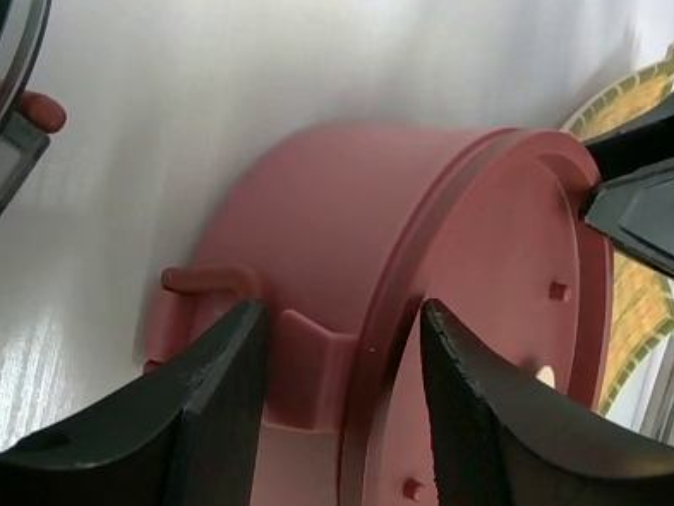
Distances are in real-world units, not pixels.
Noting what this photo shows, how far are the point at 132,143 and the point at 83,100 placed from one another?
0.054ft

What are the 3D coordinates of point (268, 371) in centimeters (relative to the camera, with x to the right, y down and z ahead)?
(-1.5, 2.6, 14.9)

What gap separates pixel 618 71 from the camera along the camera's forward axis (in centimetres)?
41.3

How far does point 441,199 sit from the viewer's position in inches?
5.89

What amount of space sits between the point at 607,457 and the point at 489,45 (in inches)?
9.93

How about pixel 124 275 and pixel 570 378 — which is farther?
pixel 570 378

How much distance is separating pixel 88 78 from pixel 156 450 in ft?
0.359

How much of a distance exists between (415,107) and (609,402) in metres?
0.298

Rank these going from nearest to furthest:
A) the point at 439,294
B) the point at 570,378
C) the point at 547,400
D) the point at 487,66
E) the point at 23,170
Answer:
the point at 547,400 < the point at 23,170 < the point at 439,294 < the point at 570,378 < the point at 487,66

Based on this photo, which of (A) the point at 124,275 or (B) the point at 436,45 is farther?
(B) the point at 436,45

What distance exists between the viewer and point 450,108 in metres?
0.274

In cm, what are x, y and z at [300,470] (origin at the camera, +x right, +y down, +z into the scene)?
(-0.8, 4.8, 15.0)

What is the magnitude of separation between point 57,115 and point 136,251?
0.200 ft

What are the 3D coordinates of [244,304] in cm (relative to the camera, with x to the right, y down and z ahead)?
(-2.0, 1.1, 14.3)

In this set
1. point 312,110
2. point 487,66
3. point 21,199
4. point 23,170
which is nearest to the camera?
point 23,170

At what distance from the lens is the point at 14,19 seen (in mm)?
104

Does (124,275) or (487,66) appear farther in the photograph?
(487,66)

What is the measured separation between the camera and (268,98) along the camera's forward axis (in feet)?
0.647

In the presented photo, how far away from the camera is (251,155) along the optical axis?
0.641 feet

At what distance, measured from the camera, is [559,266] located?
0.217m

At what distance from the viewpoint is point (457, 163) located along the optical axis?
0.511 feet

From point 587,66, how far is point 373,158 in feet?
0.843

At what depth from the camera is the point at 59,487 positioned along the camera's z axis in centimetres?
4.8
